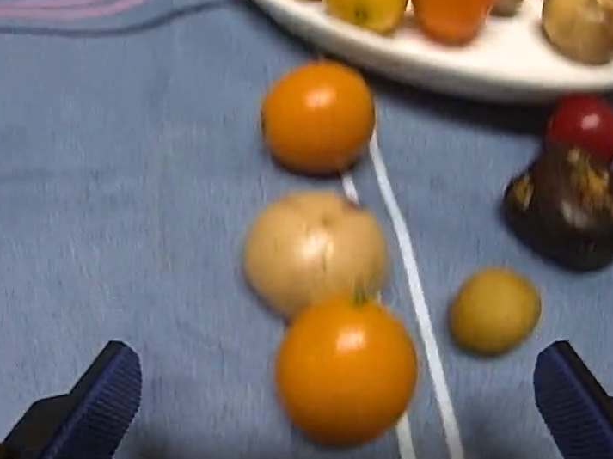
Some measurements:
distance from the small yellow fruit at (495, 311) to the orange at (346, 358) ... 0.049 metres
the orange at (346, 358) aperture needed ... 0.034 metres
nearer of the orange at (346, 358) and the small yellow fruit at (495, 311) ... the orange
